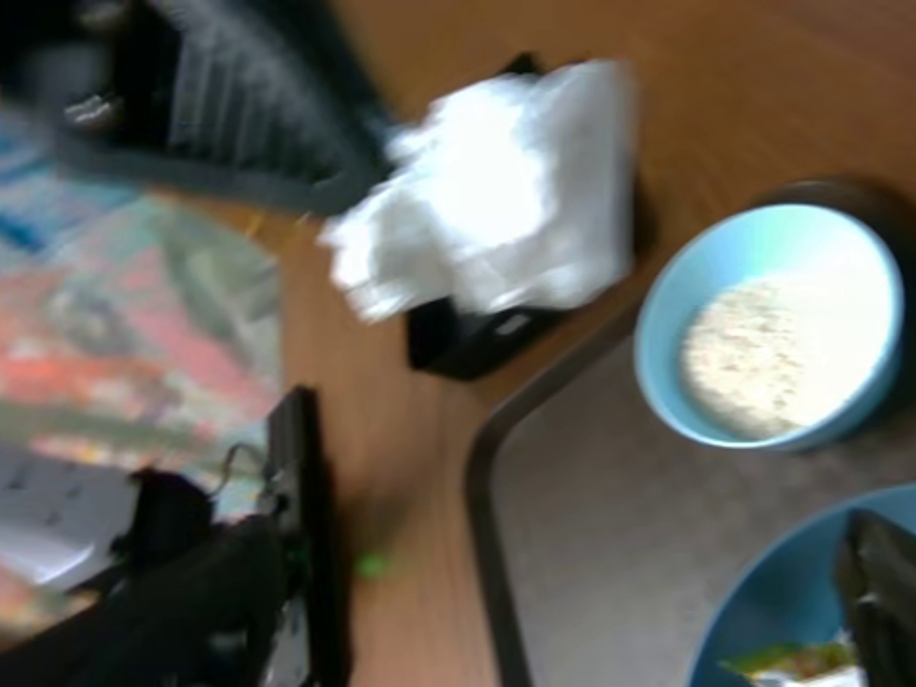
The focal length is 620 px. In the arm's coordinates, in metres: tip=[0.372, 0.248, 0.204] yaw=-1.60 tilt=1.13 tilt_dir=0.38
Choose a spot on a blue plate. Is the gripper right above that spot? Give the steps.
Blue plate: pixel (783, 603)
Spot straight below the gripper: (904, 659)
Error right in the picture ≈ -0.032 m
Error up in the picture ≈ 0.019 m
Picture right, in the arm's axes = (cos(yaw), sin(yaw)) = (cos(-1.60), sin(-1.60)) = (-0.029, -1.000)
Picture up, in the arm's axes = (-sin(yaw), cos(yaw)) = (1.000, -0.029)
Move = error right · picture right + error up · picture up = -0.032 · (-0.029, -1.000) + 0.019 · (1.000, -0.029) = (0.020, 0.031) m
Target = tip + move = (0.372, 0.248) + (0.020, 0.031) = (0.392, 0.279) m
Length of the move = √(0.020² + 0.031²) = 0.037 m
Lined up (within 0.02 m)? 0.037 ≥ 0.02, so no
